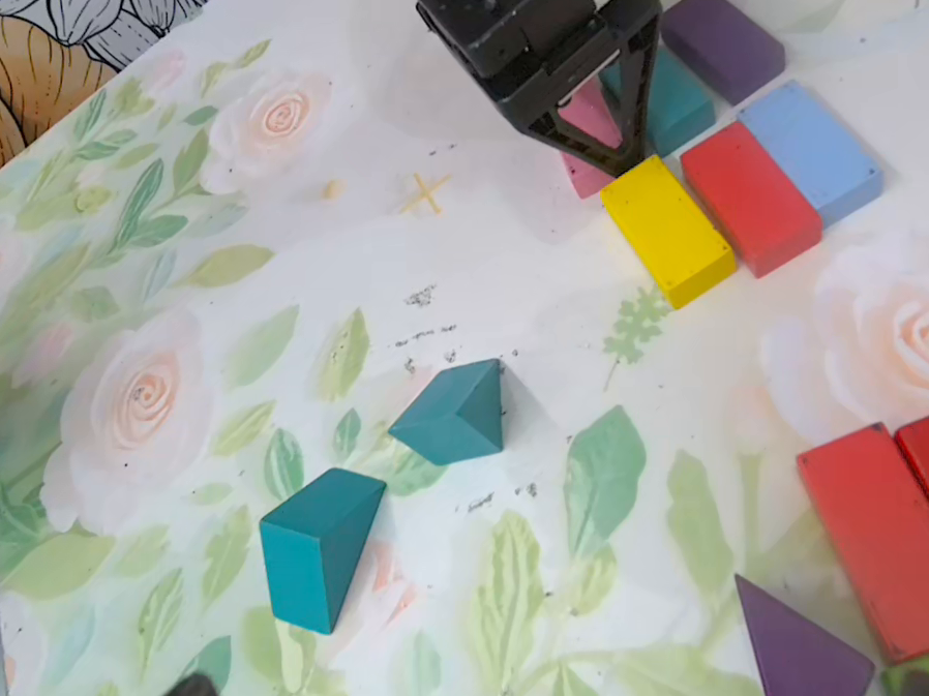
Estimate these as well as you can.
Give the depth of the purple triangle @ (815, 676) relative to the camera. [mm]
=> ~184 millimeters
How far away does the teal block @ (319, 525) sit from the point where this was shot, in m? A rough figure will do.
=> ~0.26 meters
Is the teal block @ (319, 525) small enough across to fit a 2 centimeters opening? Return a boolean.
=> false
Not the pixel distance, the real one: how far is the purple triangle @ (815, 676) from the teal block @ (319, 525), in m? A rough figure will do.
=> ~0.18 meters
